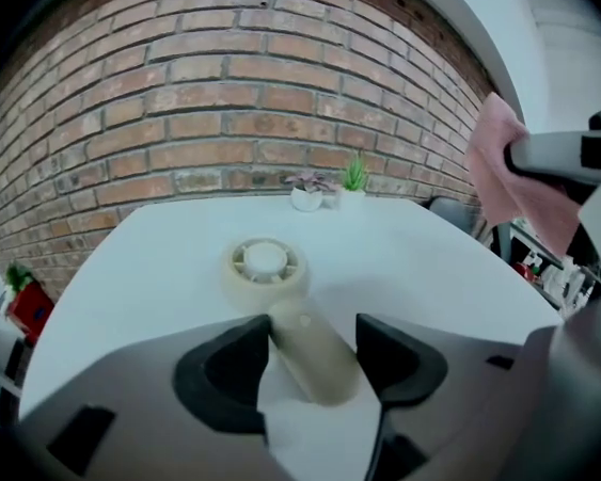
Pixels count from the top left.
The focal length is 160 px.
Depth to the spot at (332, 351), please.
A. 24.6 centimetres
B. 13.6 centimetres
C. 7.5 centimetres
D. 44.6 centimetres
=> C
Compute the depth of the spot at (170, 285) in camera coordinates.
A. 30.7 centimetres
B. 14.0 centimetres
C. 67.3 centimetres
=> B
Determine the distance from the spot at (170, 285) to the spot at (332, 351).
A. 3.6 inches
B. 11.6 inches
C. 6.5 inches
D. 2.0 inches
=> C
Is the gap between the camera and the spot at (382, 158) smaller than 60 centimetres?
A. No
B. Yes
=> B
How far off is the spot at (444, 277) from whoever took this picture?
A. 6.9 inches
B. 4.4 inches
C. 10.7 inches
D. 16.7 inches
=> A
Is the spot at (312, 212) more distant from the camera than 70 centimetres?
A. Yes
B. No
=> B
